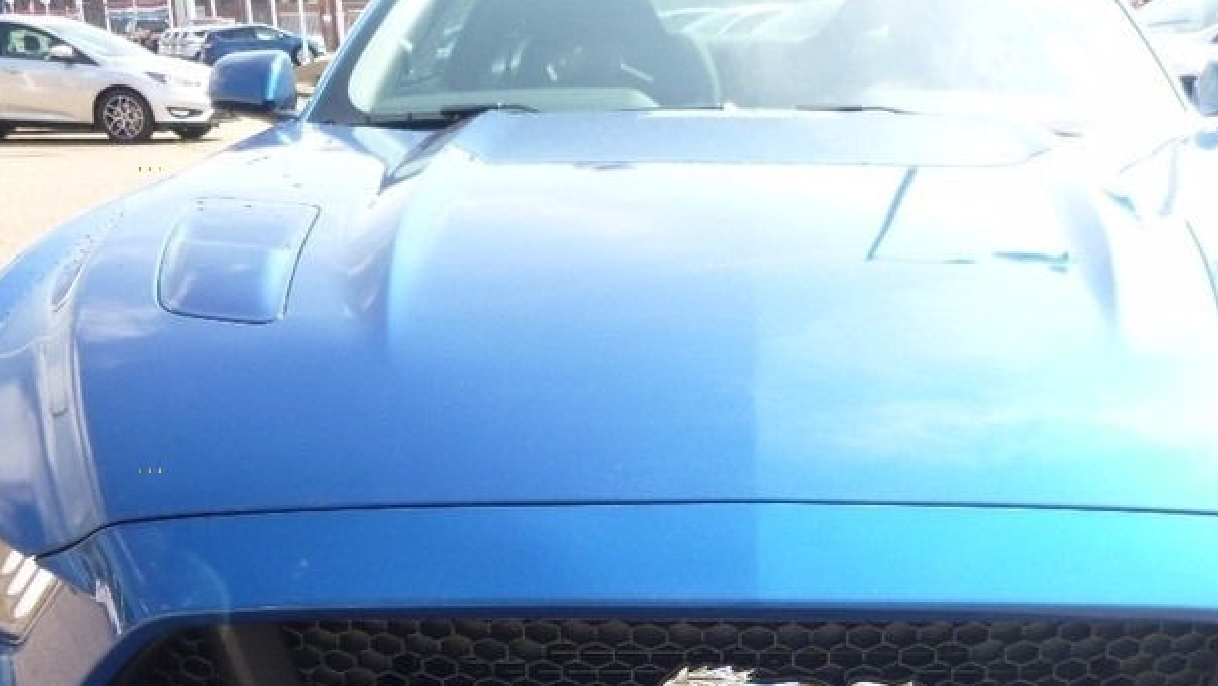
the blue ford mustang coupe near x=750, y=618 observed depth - 2.32 m
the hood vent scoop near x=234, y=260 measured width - 0.22 m
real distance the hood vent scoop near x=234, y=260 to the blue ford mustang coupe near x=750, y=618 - 1.01 m
